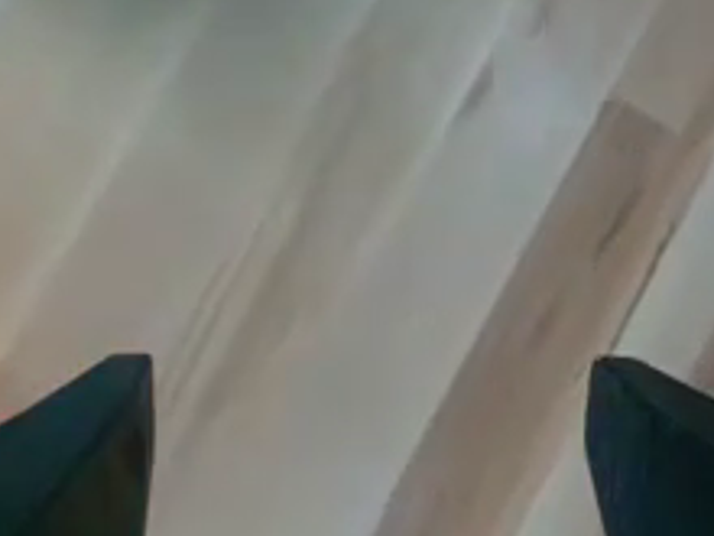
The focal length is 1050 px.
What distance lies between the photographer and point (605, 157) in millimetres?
373

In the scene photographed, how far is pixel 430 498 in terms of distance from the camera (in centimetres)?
36.0

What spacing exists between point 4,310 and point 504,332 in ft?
0.555

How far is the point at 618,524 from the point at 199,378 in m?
0.263

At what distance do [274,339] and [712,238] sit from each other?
157 mm

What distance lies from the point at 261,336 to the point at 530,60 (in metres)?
0.135

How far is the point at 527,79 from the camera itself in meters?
0.371

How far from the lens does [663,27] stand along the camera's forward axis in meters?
0.378

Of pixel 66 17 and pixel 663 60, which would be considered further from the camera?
pixel 663 60

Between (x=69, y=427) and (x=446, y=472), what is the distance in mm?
287

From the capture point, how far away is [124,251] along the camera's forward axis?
0.351 meters

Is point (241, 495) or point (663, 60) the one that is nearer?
point (241, 495)

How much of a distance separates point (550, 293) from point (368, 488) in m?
0.091

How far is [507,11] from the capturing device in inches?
14.63

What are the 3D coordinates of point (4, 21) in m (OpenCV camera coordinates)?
(-0.121, -0.084, 0.350)

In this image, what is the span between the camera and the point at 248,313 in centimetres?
35.5

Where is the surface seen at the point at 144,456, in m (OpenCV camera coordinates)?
(-0.020, 0.017, 0.097)

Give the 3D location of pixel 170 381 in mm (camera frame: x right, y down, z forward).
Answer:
(-63, 38, 351)

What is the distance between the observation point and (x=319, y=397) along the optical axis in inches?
14.05

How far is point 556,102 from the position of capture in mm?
372
